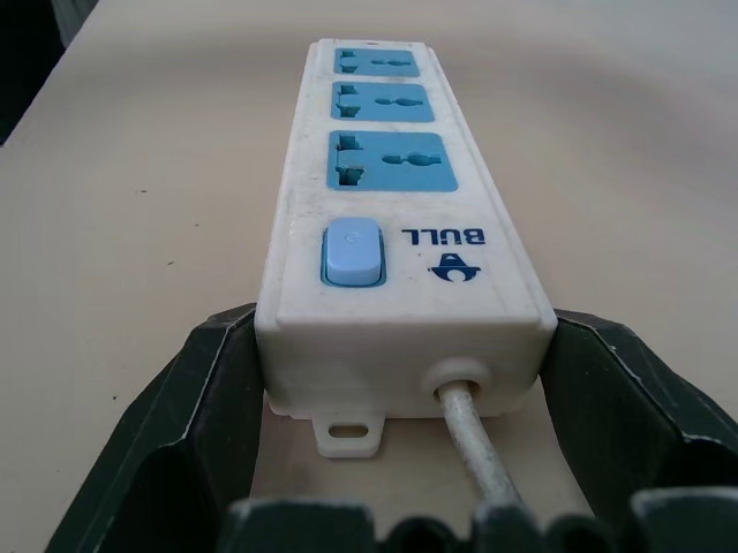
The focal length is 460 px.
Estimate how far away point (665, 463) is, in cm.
6.1
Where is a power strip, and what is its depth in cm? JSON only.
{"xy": [400, 287], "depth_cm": 8.4}
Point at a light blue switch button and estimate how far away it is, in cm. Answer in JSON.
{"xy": [352, 236], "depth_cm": 8.9}
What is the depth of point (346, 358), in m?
0.083
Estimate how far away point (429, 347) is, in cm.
8.3
